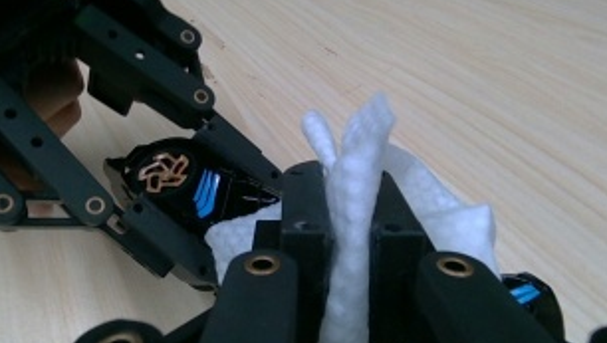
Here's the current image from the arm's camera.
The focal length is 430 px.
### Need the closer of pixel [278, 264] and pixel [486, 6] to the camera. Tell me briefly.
pixel [278, 264]

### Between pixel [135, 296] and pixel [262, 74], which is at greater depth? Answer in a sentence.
Pixel [262, 74], it's more distant.

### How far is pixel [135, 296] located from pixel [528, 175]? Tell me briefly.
190 millimeters

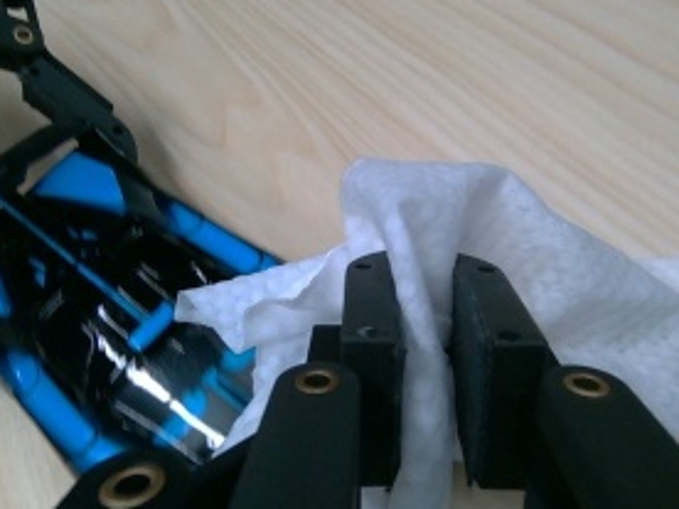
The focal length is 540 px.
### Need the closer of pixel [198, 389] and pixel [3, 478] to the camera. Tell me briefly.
pixel [198, 389]

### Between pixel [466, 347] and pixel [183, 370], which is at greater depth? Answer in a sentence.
Pixel [183, 370], it's more distant.

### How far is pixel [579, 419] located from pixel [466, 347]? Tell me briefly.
24 millimeters

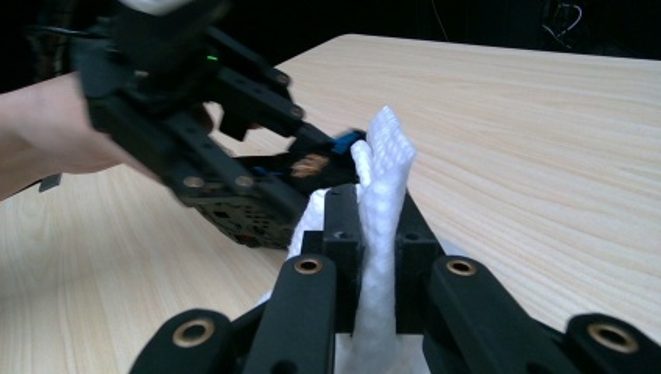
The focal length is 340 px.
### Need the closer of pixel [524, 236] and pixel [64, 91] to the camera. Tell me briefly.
pixel [64, 91]

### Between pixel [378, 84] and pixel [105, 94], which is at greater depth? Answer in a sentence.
Pixel [378, 84], it's more distant.

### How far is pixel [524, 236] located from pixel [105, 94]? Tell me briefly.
230 millimeters

